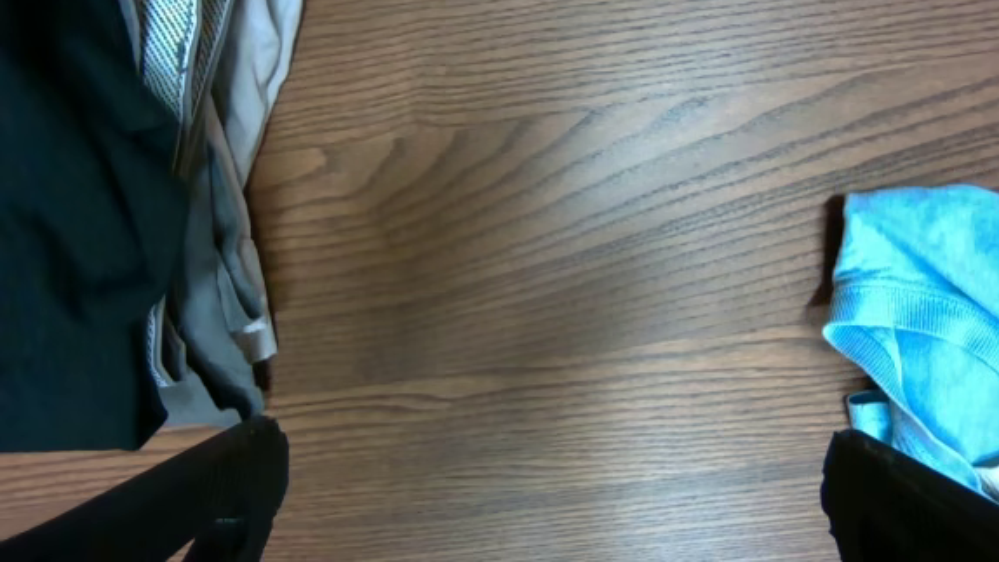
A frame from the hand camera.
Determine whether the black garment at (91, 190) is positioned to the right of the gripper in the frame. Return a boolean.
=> false
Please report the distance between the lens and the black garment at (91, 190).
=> 16.2 cm
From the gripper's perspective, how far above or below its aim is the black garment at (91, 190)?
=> up by 1.7 cm
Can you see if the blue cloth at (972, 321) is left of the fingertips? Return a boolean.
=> false
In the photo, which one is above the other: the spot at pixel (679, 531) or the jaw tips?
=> the jaw tips
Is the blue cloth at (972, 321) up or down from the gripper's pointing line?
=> down
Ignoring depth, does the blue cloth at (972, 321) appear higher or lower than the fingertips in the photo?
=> higher
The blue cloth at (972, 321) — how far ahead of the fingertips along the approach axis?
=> 14.1 cm
